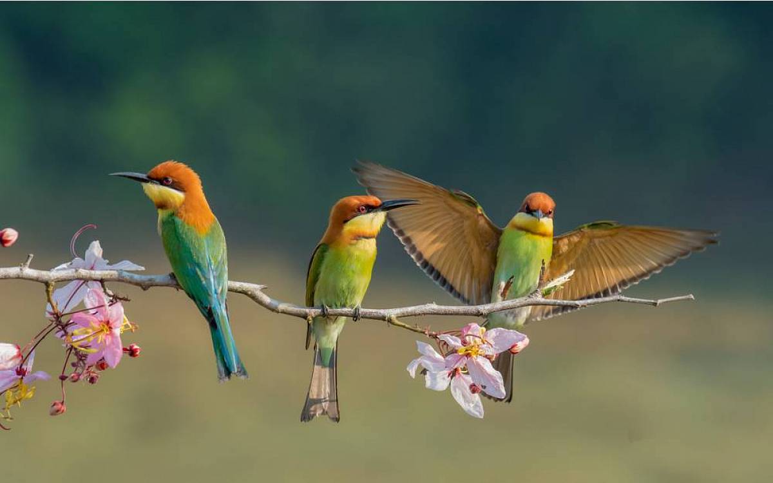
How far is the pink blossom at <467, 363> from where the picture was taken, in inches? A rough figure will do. 33 in.
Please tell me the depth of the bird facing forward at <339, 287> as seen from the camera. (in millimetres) 988 mm.
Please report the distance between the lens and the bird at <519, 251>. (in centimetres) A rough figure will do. 116 cm.
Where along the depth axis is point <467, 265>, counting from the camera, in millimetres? 1189 mm.
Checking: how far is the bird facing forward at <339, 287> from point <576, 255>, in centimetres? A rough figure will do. 24 cm.
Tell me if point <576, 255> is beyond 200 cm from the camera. No.
